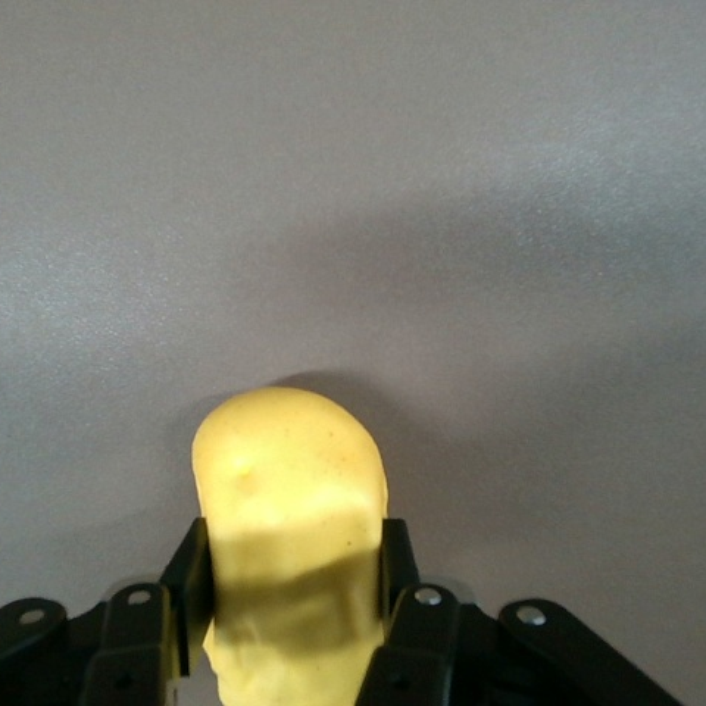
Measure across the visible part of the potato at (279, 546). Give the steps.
Actual size ≈ 4.1 cm
Edge pixels: (211, 546), (378, 546)
Size in the image = 378 - 211 = 167 px
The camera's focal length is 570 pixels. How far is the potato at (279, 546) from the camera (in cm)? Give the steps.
Depth = focal length · actual size / size in the image = 570 · 4.1 / 167 = 14.0 cm
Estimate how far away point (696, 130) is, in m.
0.17
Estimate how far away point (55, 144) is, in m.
0.17
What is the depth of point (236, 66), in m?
0.17
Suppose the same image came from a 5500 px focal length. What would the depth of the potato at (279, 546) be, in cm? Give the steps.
Depth = focal length · actual size / size in the image = 5500 · 4.1 / 167 = 135.0 cm
